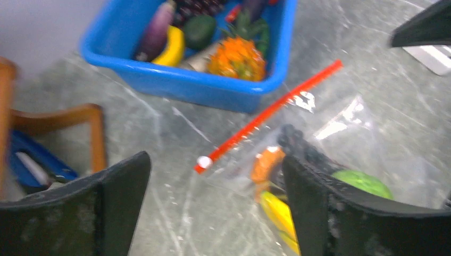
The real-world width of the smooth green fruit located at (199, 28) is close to 57 millimetres.
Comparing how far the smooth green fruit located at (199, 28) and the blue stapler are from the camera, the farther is the smooth green fruit.
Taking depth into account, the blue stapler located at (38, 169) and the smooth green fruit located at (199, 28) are 363 millimetres apart.
